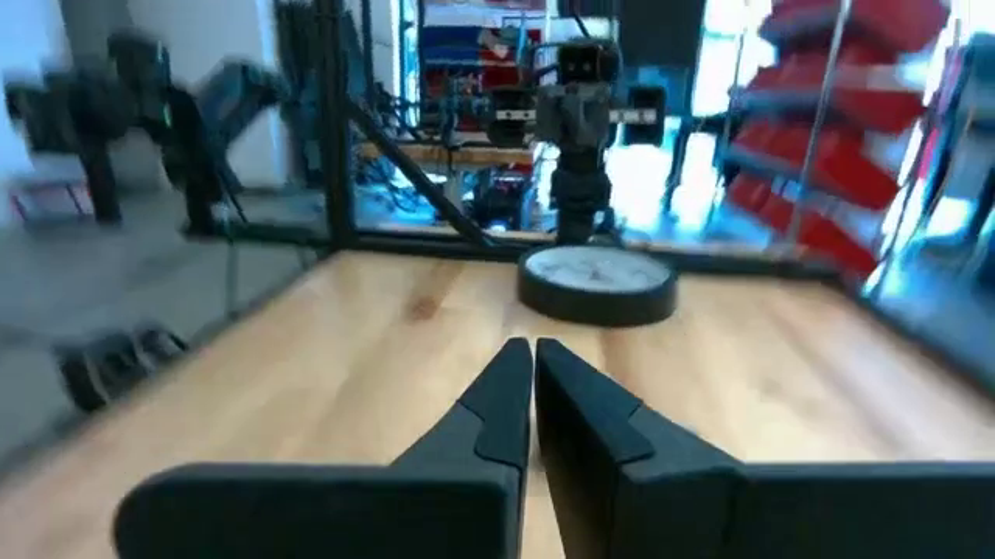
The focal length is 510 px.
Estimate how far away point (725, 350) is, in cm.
49.9
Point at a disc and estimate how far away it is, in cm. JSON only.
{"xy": [599, 288], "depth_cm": 55.4}
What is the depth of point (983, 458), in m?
0.361
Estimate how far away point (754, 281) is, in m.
0.677
